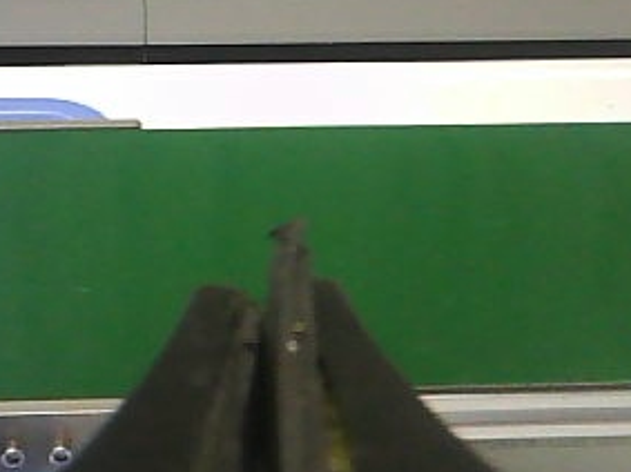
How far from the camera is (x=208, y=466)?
8.2 cm

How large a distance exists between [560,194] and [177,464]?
1.210ft

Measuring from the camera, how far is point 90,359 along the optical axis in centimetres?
35.0

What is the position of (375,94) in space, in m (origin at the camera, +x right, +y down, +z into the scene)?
(0.034, -0.079, 0.606)

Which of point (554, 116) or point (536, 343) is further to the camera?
point (554, 116)

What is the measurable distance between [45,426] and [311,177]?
0.153 m

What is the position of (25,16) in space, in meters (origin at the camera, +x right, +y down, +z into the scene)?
(-0.164, -0.124, 0.605)

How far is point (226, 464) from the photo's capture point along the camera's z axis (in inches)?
3.44

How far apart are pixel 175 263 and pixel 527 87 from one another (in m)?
0.302

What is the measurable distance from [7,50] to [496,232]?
336mm

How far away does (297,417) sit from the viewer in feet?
0.304

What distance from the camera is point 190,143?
450mm

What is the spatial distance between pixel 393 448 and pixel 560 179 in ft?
1.219

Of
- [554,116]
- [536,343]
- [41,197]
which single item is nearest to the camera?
[536,343]

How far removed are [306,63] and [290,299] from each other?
0.532 meters

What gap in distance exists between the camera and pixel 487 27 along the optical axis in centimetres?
63.5

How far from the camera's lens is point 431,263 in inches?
15.60

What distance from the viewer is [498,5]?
0.625 meters

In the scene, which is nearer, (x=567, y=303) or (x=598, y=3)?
(x=567, y=303)

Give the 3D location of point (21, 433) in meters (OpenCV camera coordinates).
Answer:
(-0.088, 0.058, 0.332)

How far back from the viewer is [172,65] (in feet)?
2.050

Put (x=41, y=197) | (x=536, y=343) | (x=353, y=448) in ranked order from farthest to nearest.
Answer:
(x=41, y=197), (x=536, y=343), (x=353, y=448)
